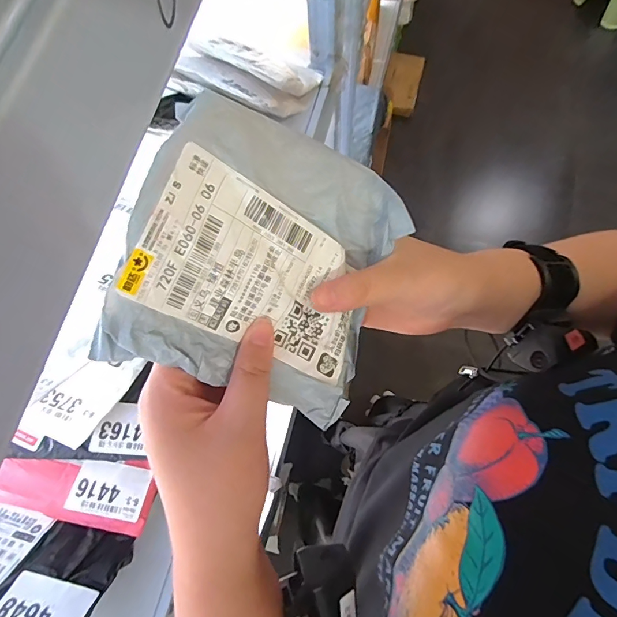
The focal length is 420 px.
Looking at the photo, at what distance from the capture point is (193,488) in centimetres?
19.4

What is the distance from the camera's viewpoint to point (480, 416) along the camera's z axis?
0.276m

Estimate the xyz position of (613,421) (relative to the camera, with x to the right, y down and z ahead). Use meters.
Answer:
(0.153, 0.057, 0.203)

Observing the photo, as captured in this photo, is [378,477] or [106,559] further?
[378,477]

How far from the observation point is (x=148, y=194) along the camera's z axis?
0.182 meters

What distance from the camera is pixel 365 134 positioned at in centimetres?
89.9

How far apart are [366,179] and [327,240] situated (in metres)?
0.042

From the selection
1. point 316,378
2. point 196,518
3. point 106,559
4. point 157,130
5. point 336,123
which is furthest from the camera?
point 336,123

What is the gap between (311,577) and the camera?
240 millimetres

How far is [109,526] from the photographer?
1.041ft

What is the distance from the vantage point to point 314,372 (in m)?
0.232

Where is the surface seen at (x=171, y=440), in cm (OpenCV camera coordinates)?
(-6.4, 6.2, 19.5)

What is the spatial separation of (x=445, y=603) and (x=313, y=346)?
0.149 metres

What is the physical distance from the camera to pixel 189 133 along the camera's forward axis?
0.620 feet

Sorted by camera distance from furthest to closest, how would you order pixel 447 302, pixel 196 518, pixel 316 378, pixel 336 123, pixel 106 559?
pixel 336 123
pixel 106 559
pixel 447 302
pixel 316 378
pixel 196 518

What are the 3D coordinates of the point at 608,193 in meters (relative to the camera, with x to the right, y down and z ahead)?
(1.195, -0.456, 1.666)

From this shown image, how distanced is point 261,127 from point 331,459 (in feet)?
3.898

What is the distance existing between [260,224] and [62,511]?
280mm

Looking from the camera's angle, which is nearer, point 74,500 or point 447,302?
point 447,302

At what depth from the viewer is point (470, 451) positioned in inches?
10.20

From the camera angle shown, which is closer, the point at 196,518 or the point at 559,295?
the point at 196,518

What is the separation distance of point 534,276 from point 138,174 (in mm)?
336

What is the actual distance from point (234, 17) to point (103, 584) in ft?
2.105
